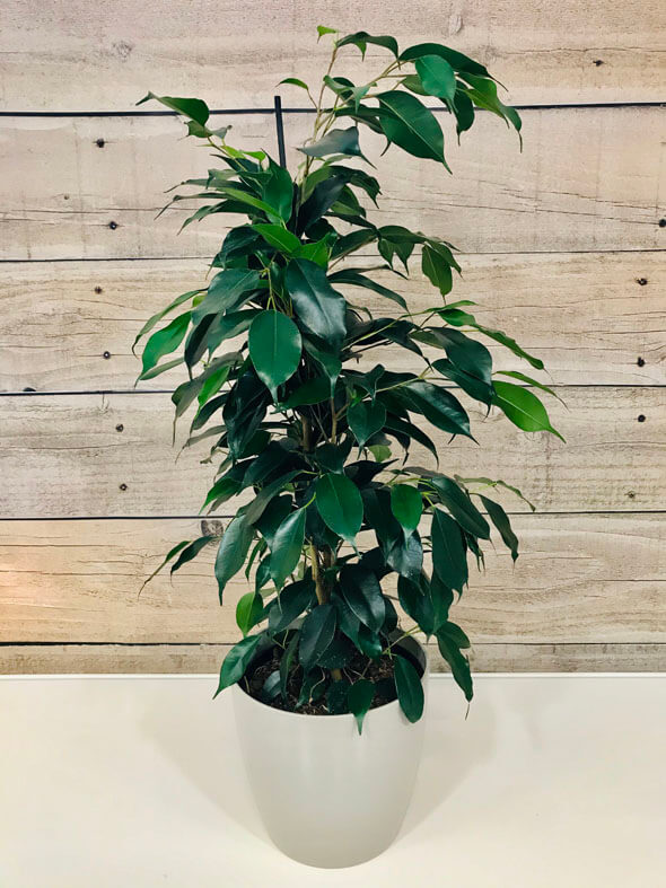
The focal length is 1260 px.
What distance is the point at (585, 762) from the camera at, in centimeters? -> 144.3
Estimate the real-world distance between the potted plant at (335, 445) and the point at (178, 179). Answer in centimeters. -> 47.4
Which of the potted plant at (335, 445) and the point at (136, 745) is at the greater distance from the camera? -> point at (136, 745)
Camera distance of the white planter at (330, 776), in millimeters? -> 1241
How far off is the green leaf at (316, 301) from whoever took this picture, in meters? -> 1.050
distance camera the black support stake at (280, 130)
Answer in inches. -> 58.0
